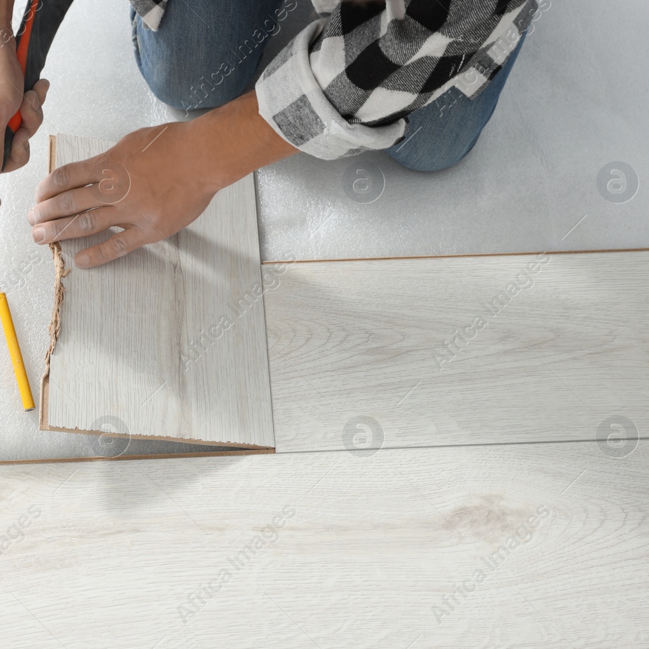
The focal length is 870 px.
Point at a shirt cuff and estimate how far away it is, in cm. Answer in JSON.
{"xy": [313, 107], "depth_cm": 66.1}
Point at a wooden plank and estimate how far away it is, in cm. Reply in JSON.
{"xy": [165, 331], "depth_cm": 80.2}
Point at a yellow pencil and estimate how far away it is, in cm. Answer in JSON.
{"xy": [15, 350], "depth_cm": 83.3}
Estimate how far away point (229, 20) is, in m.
0.931
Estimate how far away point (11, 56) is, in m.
0.720
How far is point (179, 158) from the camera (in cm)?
74.4
